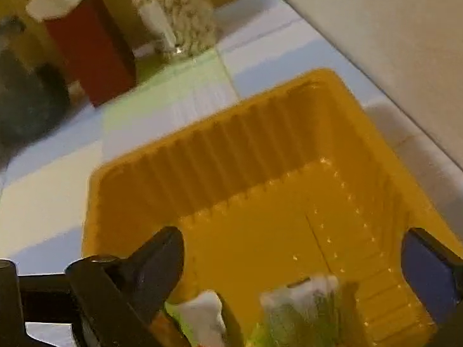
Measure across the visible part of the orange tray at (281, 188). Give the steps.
True size ~ 18.0 cm
Opposite edges: (232, 314), (345, 85)
Apparent size = sqrt((345 - 232)**2 + (314 - 85)**2) = 255 px
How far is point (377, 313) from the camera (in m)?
0.27
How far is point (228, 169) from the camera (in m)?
0.38
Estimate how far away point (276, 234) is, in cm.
34.8
